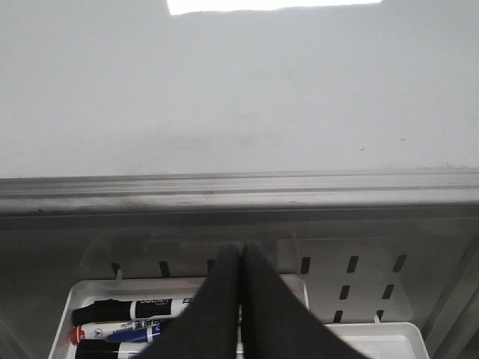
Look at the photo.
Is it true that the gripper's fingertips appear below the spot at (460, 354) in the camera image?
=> no
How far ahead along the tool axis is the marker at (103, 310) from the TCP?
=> 5.8 inches
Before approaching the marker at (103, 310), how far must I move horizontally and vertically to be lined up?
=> 4.4 inches to the left; 5.6 inches down
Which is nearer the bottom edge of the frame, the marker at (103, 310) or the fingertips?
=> the marker at (103, 310)
